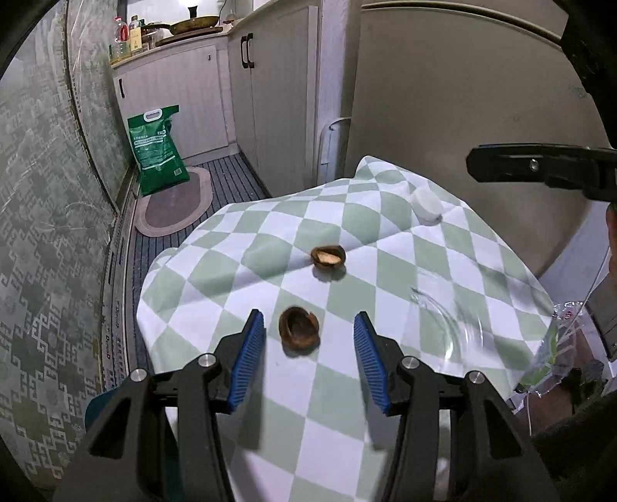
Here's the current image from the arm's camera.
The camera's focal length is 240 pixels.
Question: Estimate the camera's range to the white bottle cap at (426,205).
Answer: About 17.7 centimetres

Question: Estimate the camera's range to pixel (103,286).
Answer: About 48.6 centimetres

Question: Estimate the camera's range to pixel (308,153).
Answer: About 47.6 centimetres

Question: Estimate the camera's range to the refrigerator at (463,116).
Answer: About 20.2 centimetres

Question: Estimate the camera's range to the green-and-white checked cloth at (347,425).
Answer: About 9.0 centimetres

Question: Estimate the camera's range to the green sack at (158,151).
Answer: About 90.1 centimetres

